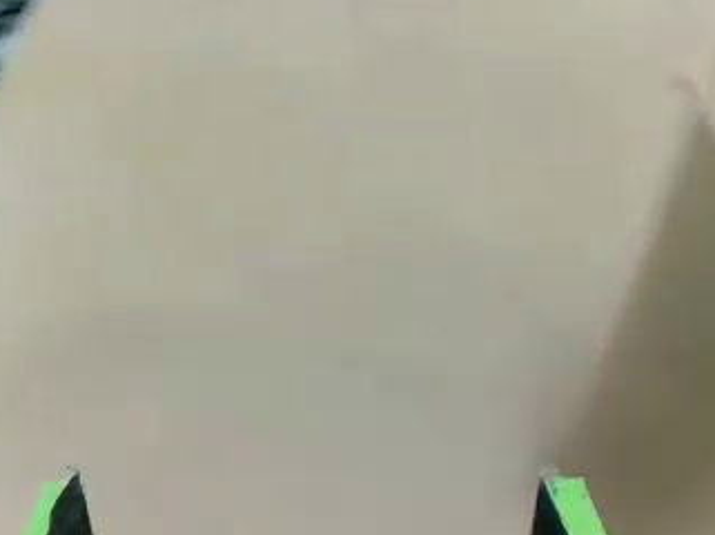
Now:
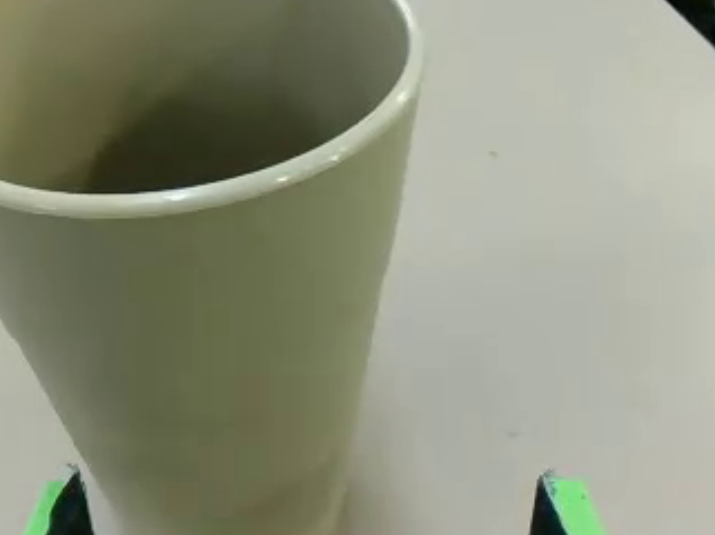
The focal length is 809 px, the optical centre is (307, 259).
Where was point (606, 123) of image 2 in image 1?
out of view
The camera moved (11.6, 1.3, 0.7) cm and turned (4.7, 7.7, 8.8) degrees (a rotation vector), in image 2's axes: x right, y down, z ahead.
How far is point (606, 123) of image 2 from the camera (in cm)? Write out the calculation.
In image 1: out of view, so can't triangulate
Estimated depth ≈ 37.8 cm
